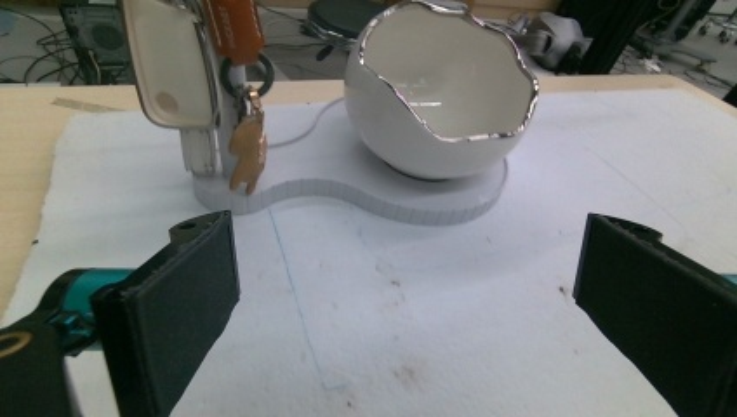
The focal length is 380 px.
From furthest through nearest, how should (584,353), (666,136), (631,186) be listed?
(666,136) > (631,186) > (584,353)

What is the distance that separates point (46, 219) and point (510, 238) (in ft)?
0.992

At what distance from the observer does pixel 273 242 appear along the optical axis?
0.239 m

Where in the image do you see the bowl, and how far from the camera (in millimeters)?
(438,96), 318 millimeters

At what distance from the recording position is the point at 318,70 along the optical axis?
1830 millimetres

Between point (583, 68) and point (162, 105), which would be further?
point (583, 68)

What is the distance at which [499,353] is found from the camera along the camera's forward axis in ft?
0.690

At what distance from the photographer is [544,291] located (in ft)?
0.814

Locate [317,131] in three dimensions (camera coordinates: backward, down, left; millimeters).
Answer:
(-310, -64, 42)

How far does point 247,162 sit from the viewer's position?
22.8 centimetres

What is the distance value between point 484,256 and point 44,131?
0.358 metres

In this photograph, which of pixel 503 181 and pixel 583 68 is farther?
pixel 583 68

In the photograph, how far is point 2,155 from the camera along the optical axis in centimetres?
27.7

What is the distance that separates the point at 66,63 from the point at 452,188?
1.898 meters

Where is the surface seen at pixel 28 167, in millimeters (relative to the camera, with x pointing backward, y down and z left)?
(-273, -30, 248)

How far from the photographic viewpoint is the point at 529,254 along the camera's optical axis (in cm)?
27.0

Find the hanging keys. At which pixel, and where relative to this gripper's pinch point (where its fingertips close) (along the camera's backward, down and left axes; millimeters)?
(245, 152), offset (-108, -41, 82)

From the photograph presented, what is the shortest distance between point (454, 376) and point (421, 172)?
13.1cm

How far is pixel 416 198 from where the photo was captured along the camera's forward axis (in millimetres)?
272
